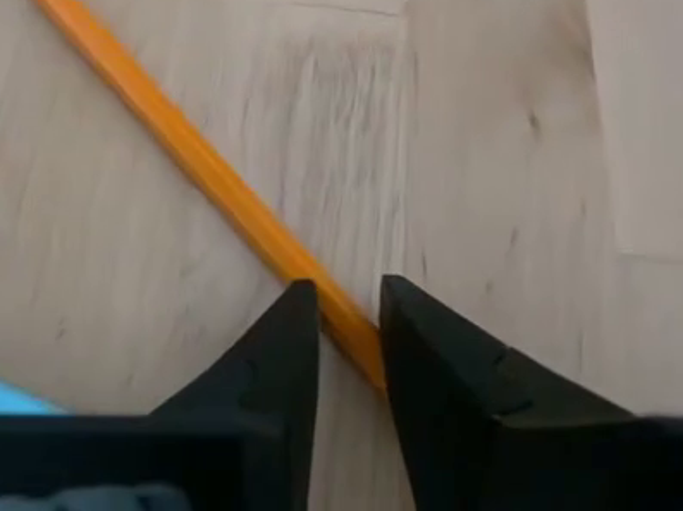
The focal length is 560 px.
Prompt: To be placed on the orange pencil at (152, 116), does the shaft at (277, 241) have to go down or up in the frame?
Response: up

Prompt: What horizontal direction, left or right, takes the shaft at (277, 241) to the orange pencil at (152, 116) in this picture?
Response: left

